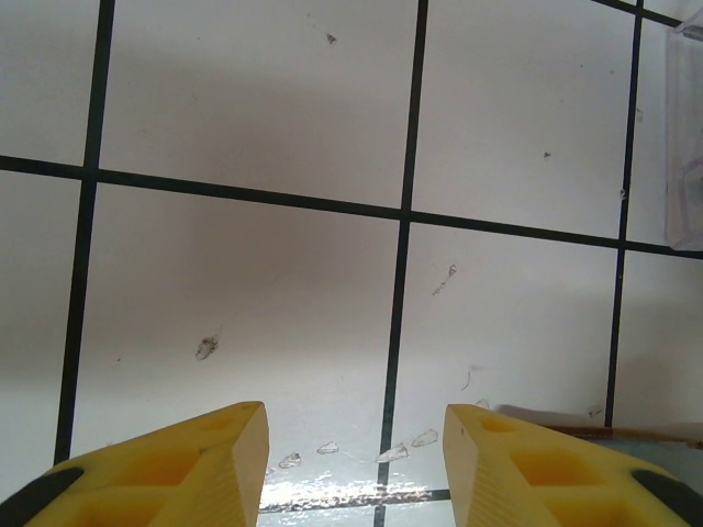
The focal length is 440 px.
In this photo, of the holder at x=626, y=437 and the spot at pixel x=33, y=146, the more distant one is the holder at x=626, y=437.
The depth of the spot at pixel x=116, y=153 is 12.7 cm.
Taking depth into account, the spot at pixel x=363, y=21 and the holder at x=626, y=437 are 19.7 cm apart.
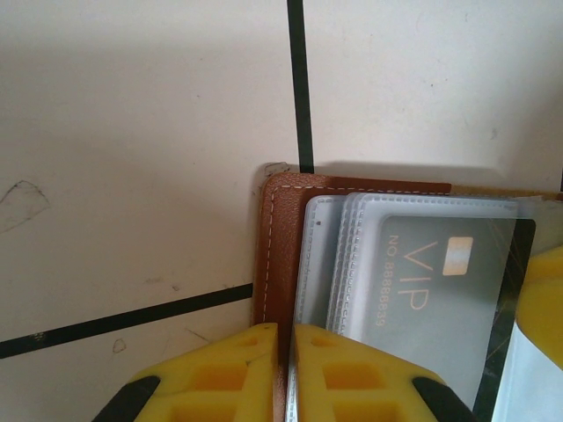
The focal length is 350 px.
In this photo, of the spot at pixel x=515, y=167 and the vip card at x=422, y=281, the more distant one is the spot at pixel x=515, y=167.
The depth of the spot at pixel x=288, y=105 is 8.4 cm.
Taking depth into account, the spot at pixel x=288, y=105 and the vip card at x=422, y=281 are 5.8 cm apart.
